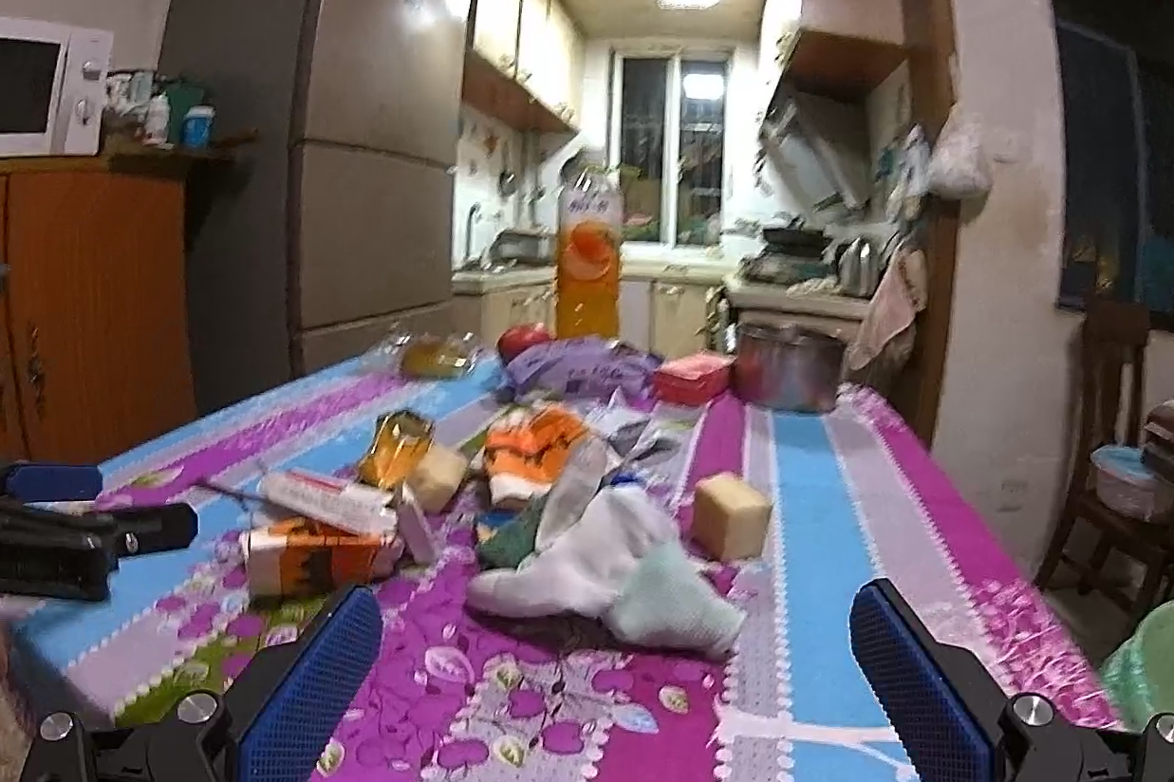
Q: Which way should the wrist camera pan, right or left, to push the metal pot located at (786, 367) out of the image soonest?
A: Left
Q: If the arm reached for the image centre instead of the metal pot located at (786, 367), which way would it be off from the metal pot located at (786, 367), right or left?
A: Left
